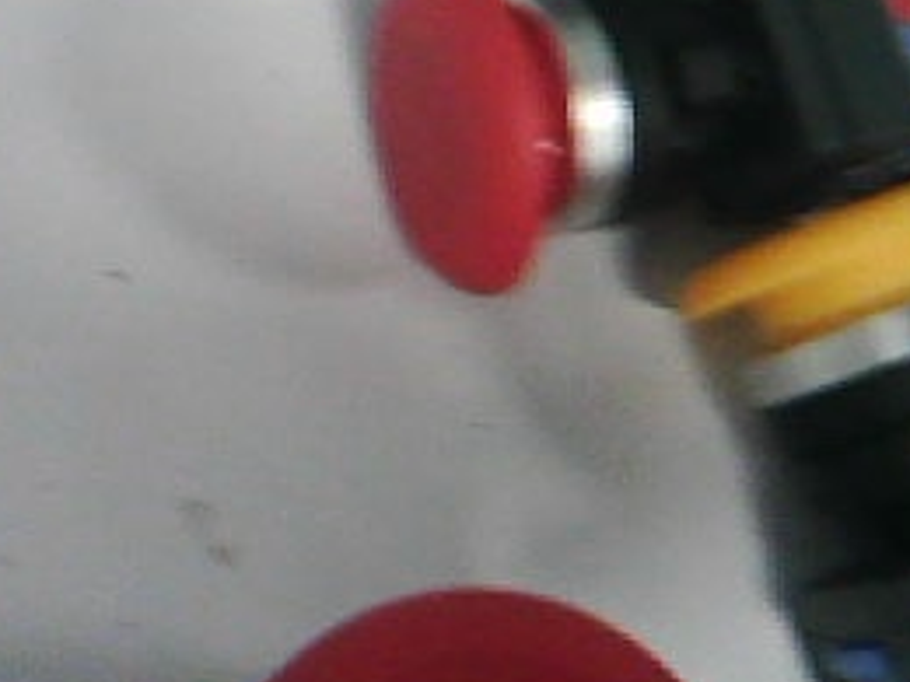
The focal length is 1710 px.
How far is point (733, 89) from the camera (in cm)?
17.3
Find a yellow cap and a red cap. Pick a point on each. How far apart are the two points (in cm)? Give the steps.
Yellow cap: at (880, 253), depth ~ 17.3 cm
Red cap: at (467, 71), depth ~ 16.3 cm
Gap across the image ~ 4.5 cm
Depth gap = 17.3 - 16.3 = 1.0 cm
Total distance = sqrt(gap across the image**2 + depth gap**2) = sqrt(4.5**2 + 1.0**2) = 4.6 cm
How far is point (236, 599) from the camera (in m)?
0.184
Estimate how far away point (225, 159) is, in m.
0.194
